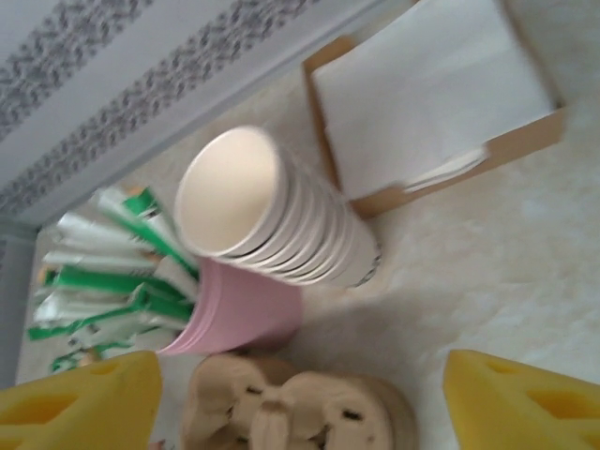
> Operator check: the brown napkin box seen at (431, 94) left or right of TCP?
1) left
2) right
2
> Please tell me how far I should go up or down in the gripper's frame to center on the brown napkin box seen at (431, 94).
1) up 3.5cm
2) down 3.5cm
1
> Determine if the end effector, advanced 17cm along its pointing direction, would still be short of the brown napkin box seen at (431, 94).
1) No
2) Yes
2
